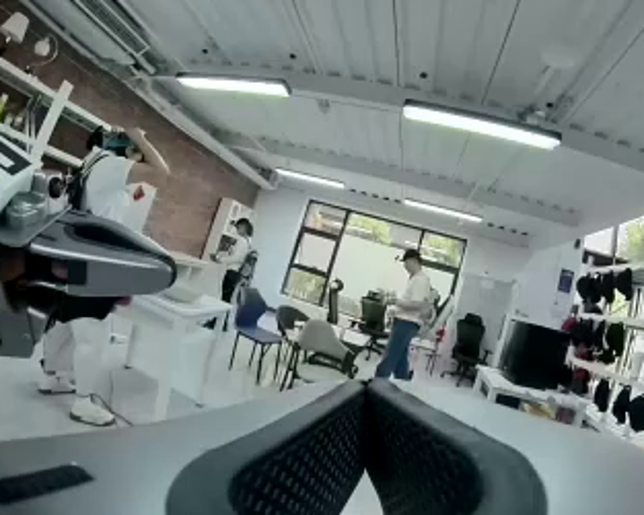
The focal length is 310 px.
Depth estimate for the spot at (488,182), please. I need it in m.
It's about 3.74 meters away.
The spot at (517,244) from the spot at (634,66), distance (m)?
Close to 4.13 meters.
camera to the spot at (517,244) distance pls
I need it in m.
Looks like 4.85 meters.
